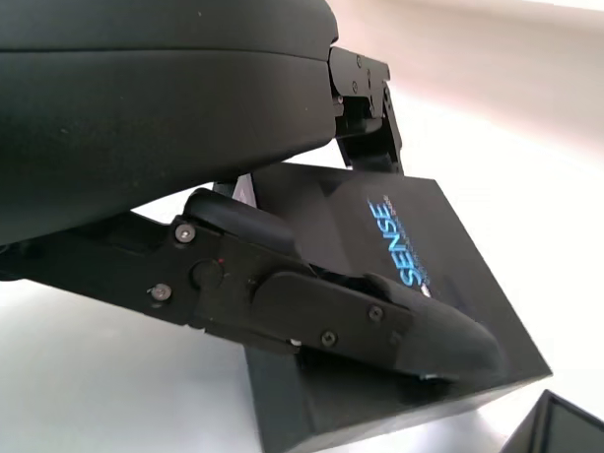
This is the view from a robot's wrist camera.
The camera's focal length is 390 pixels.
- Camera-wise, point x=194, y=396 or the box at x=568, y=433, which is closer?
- the box at x=568, y=433
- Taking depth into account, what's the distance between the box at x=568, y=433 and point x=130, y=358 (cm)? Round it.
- 13cm
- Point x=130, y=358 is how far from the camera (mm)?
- 132mm
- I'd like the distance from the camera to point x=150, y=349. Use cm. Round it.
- 14cm
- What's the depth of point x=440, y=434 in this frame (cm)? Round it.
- 13cm
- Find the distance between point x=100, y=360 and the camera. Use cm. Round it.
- 13cm
